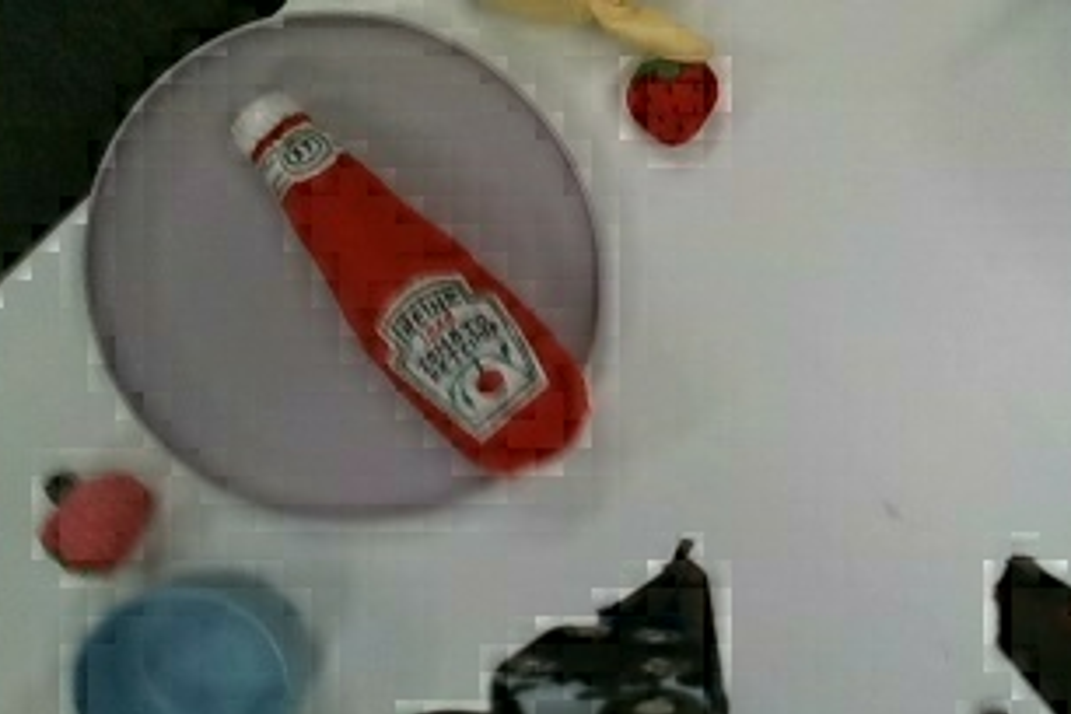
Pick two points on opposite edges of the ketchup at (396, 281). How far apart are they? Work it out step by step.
Actual size ≈ 21.4 cm
Edge pixels: (238, 123), (562, 447)
Size in pixels = √((562 - 238)² + (447 - 123)²) = 458 px
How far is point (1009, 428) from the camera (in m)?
0.54
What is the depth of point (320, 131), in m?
0.50
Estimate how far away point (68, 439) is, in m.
0.53
